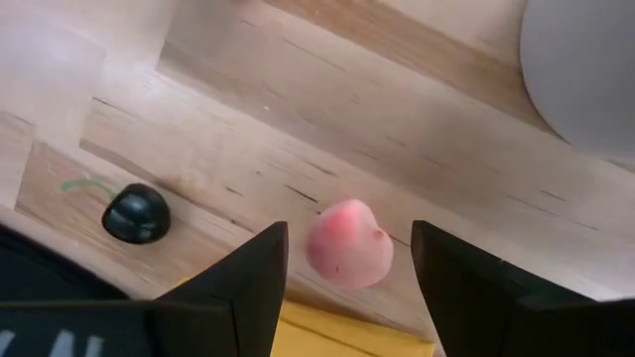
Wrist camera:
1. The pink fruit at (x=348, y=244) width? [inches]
1.2 inches or so.
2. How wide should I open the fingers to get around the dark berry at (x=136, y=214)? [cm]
Something like 2.4 centimeters.
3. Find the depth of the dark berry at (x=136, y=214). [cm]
Somewhere near 12.8 centimeters.
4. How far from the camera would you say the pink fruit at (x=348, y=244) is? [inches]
Approximately 4.7 inches.
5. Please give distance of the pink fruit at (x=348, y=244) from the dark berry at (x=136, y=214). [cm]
It comes to 8.5 centimeters.
